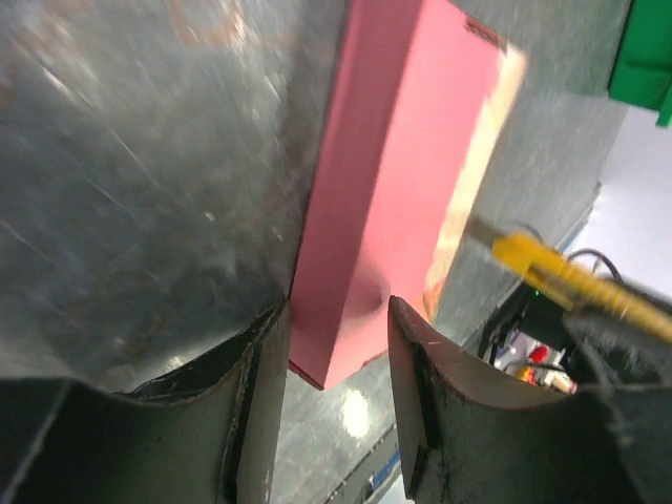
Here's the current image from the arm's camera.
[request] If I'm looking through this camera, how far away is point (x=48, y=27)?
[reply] ~6.9 cm
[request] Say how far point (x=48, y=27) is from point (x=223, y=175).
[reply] ~4.7 cm
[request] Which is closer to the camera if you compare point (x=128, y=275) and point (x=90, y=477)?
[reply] point (x=90, y=477)
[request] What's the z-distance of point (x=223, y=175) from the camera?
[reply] ~10.8 cm
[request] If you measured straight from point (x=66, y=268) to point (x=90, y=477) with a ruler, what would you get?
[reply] ~6.3 cm
